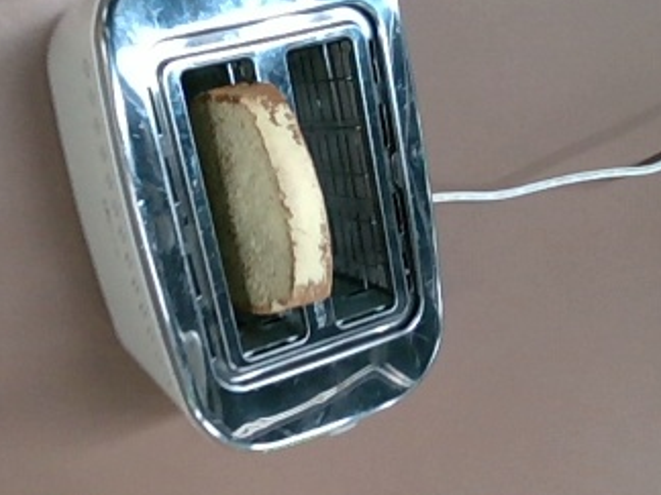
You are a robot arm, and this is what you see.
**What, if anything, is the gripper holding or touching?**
No gripper is visible in the picture, so nothing can be seen being held or touched by it.

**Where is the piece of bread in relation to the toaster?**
The piece of bread is resting in the left-hand slot of the toaster.

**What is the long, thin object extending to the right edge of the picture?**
It is a pale cord.

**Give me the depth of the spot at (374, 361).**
41 centimeters

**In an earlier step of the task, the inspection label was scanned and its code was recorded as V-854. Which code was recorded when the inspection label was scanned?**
V-854

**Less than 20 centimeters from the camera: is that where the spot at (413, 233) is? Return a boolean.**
false

